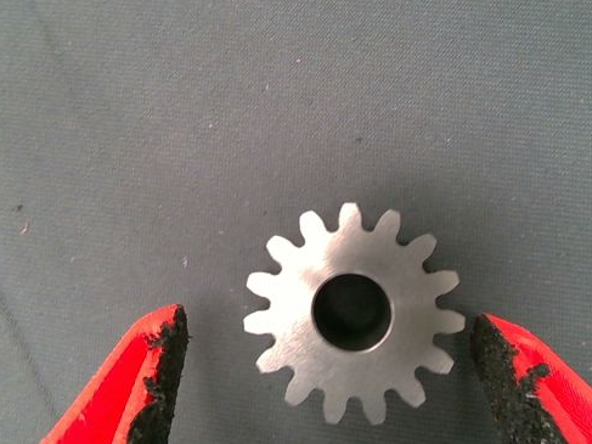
* **point <151, 431> depth estimate:** 7 cm
* **point <271, 161> camera distance:** 12 cm
* **point <6, 437> depth from viewpoint:** 12 cm
* **point <220, 203> observed depth:** 12 cm
* **estimated 3D distance, point <271, 161> to point <15, 110>:** 7 cm
* **measured depth of point <158, 214>:** 12 cm
